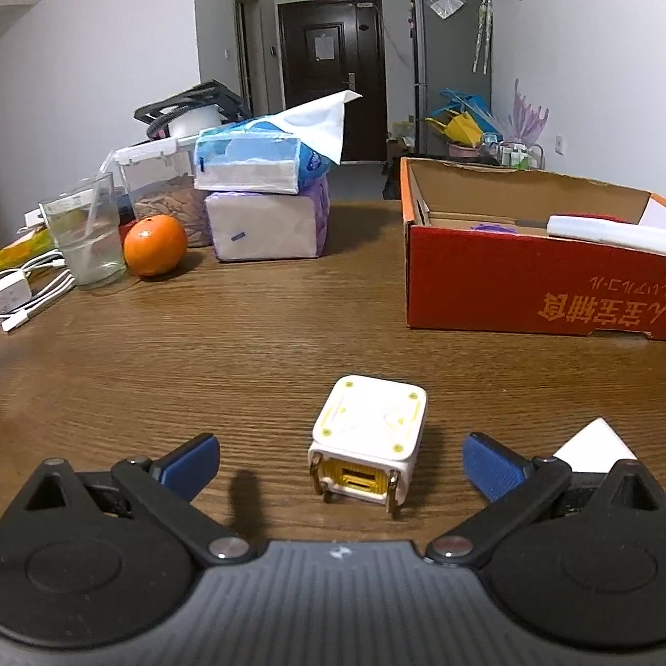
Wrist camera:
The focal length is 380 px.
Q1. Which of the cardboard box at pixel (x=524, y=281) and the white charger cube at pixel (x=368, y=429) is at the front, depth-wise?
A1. The white charger cube

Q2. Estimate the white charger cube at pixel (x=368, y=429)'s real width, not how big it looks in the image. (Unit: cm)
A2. 4.0 centimeters

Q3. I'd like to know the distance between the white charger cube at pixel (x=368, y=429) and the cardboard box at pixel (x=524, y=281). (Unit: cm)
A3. 13.9 centimeters

